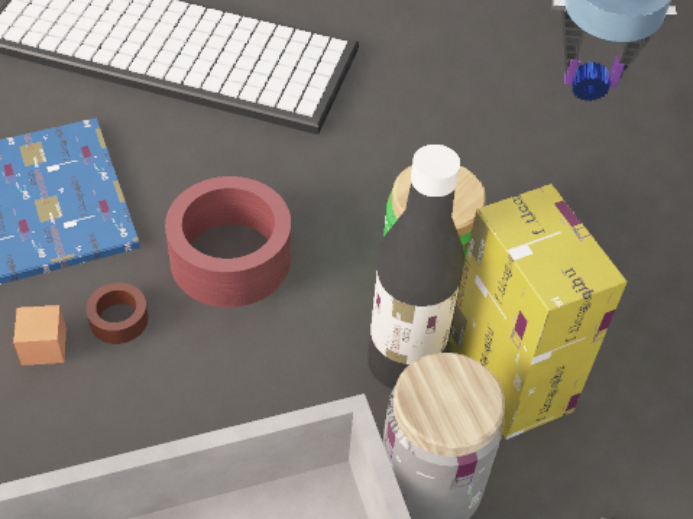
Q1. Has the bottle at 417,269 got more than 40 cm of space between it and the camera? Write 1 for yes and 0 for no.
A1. 1

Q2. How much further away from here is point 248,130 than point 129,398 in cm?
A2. With point 129,398 set to zero depth, point 248,130 sits at 18.5 cm.

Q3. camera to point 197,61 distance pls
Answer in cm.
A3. The z-distance from the camera to point 197,61 is 104.3 cm.

